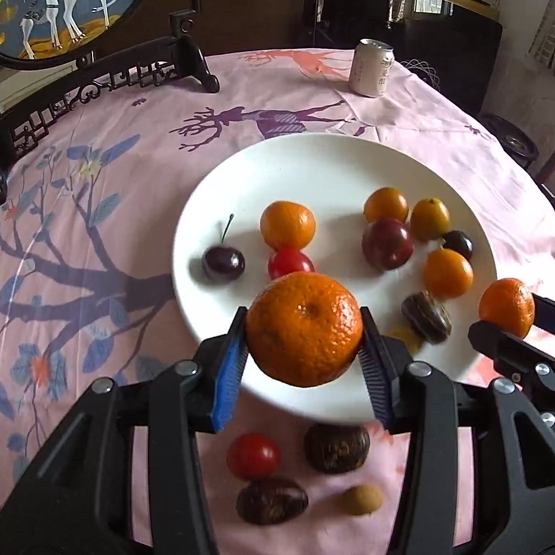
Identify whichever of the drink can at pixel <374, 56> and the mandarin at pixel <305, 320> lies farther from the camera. The drink can.
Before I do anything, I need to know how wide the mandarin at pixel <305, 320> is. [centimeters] 4.1 cm.
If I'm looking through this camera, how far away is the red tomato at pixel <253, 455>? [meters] 0.125 m.
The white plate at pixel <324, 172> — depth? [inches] 11.0 in.
